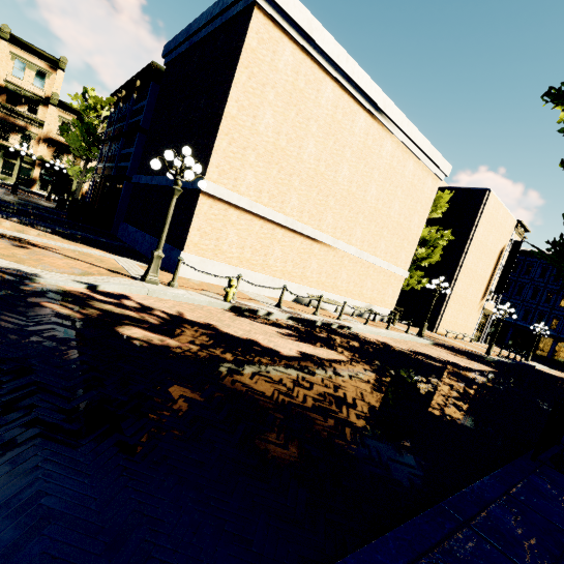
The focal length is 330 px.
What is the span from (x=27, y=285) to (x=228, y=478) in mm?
5588

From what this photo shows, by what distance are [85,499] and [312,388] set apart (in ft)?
12.2

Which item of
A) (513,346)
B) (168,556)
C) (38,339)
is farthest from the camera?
(513,346)

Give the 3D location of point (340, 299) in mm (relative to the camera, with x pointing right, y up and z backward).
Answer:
(3233, -973, -17650)

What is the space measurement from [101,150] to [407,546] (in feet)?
107

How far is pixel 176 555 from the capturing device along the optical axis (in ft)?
6.39

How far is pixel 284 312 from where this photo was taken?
11.6 metres

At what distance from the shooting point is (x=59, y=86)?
4108cm

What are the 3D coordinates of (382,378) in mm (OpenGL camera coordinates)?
(2358, -2248, -7478)

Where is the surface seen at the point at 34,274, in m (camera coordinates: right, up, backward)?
(-4.86, 0.12, -6.84)

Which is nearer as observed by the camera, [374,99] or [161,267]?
[161,267]

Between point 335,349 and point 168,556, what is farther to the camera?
point 335,349

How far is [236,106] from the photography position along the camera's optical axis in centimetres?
1201

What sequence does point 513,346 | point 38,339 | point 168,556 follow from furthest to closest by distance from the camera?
point 513,346, point 38,339, point 168,556

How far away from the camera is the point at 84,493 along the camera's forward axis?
86.9 inches

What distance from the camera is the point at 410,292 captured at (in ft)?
91.9

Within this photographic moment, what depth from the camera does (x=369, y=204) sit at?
56.6 feet

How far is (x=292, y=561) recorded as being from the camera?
211 cm

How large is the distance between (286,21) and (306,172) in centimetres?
509

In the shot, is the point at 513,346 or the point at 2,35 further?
the point at 513,346

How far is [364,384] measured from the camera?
21.6ft

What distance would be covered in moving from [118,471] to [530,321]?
52.4 m

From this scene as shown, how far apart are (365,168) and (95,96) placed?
2525cm
